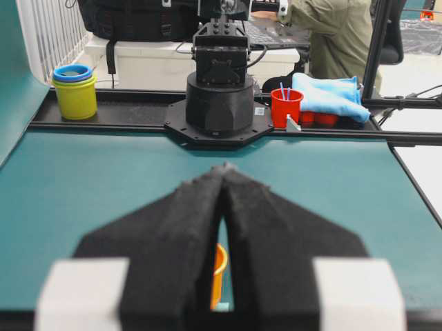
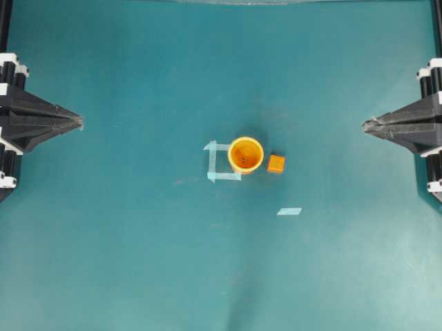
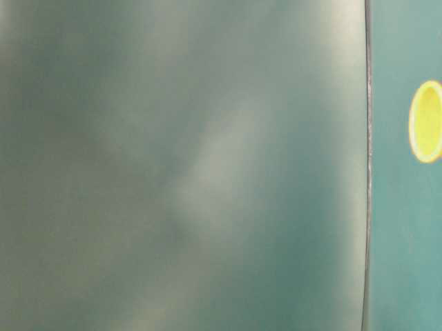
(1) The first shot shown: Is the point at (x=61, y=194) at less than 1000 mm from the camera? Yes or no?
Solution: yes
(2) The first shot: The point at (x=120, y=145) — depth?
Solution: approx. 775 mm
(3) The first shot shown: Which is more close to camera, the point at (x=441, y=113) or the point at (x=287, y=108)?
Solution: the point at (x=287, y=108)
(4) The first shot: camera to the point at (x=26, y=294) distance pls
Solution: approx. 483 mm
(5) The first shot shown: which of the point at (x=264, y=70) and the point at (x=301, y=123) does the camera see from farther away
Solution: the point at (x=264, y=70)
